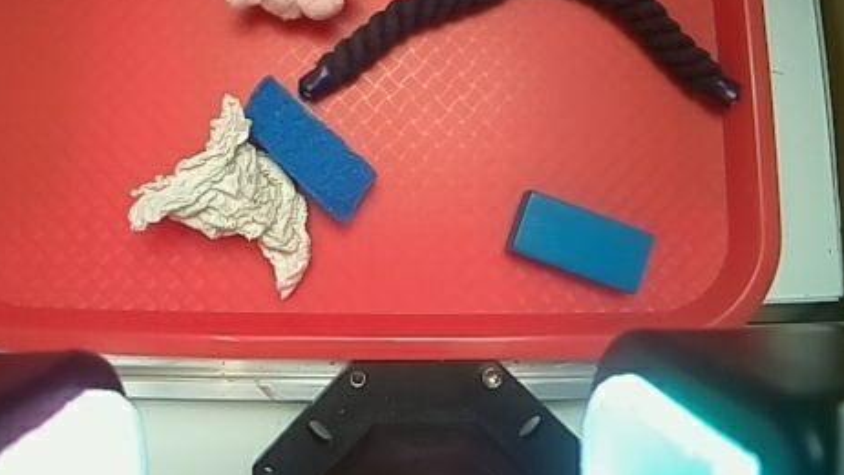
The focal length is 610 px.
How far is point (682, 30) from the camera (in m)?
0.294
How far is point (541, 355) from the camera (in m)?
0.268
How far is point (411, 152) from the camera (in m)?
0.296
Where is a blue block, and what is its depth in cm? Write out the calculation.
Position in the image: (580, 242)
Opposite edges: (515, 219), (648, 267)
Apparent size = √((648 − 515)² + (267 − 219)²) = 141 px
Real size ≈ 6.7 cm
Depth = focal length × real size ÷ apparent size = 610 × 6.7 ÷ 141 = 29.0 cm
